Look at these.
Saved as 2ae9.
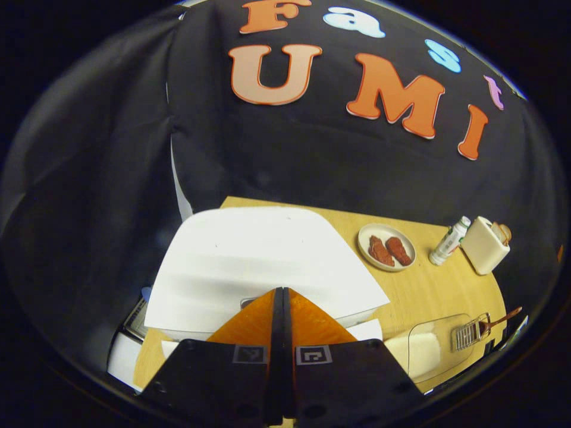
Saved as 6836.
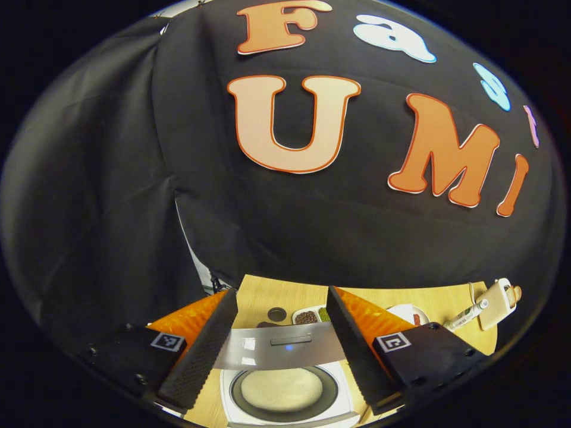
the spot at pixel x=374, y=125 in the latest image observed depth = 38.6 centimetres
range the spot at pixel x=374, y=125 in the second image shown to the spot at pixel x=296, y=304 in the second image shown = 61.7 centimetres
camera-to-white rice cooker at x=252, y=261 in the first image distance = 20.4 centimetres
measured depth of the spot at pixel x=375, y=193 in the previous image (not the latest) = 71.0 centimetres
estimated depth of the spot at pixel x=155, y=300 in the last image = 56.6 centimetres
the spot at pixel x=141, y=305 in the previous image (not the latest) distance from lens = 65.3 centimetres
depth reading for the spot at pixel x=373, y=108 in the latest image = 36.0 centimetres
